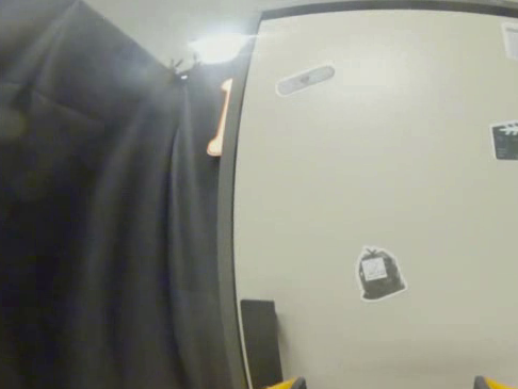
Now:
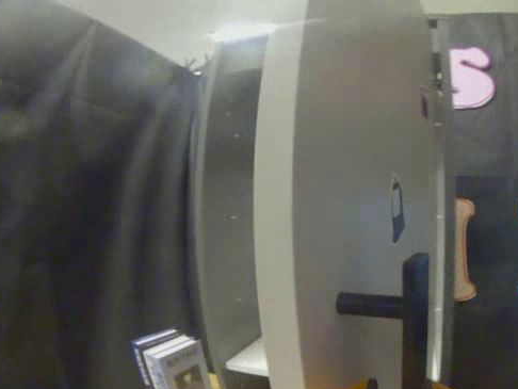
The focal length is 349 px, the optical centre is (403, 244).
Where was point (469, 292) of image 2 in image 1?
out of view
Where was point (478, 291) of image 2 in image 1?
out of view
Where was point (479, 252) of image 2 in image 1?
out of view
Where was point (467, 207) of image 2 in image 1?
out of view
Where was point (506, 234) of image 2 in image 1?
out of view
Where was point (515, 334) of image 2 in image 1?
out of view
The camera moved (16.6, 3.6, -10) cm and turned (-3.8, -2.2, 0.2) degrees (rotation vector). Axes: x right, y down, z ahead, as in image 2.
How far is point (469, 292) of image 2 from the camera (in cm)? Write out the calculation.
In image 1: out of view, so can't triangulate
Estimated depth ~ 96.1 cm
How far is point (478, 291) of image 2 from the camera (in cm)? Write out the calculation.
In image 1: out of view, so can't triangulate
Estimated depth ~ 96.3 cm
